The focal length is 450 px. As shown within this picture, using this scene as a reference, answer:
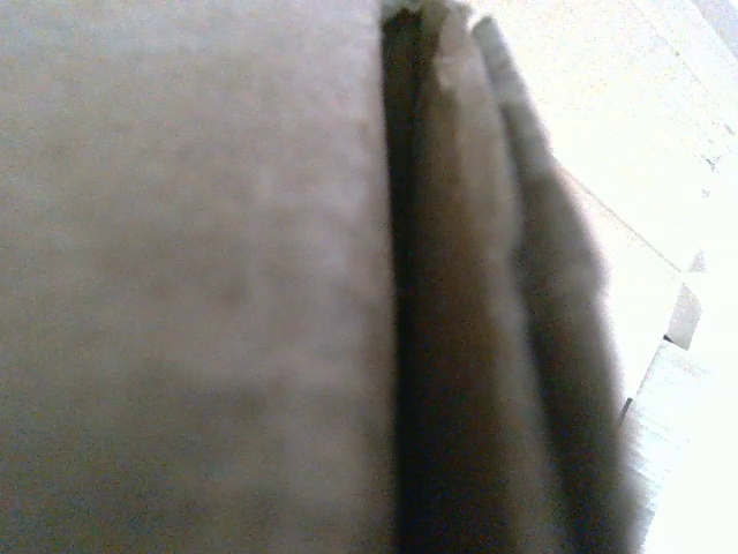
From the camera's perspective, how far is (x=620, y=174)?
318 millimetres

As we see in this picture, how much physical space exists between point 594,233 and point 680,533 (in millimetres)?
271

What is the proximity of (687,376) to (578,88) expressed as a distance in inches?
9.70

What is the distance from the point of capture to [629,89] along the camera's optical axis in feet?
1.032

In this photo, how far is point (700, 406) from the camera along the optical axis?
369mm

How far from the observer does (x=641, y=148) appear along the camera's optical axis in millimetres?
324

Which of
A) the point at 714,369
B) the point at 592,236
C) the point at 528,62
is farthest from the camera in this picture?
the point at 714,369

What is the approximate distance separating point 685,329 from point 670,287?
0.040 meters

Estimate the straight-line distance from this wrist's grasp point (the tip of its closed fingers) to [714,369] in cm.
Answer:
40.2

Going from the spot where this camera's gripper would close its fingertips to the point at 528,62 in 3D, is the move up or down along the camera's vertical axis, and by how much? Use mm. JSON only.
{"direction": "up", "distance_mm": 170}

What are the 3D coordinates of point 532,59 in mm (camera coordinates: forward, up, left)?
(283, 137, -101)

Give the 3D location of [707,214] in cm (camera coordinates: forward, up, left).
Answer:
(35.5, 5.0, -26.8)

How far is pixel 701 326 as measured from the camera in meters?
0.362

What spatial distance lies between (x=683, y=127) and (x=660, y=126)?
0.025m

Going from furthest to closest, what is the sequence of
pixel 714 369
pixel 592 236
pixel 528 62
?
pixel 714 369, pixel 592 236, pixel 528 62

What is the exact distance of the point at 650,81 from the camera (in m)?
0.322

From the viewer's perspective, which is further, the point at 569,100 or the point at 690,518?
the point at 690,518

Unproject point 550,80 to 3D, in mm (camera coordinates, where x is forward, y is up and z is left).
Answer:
(289, 127, -115)

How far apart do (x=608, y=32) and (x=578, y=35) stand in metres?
0.028

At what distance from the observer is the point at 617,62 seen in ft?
1.015

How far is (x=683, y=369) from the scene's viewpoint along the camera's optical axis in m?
0.358

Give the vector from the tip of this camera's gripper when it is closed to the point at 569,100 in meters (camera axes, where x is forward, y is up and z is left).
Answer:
(0.203, 0.152, -0.129)

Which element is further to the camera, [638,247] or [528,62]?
[638,247]

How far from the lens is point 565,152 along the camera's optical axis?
29.8 cm

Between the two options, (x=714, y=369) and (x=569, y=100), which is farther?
(x=714, y=369)

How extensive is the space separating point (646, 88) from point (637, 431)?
25.5 centimetres
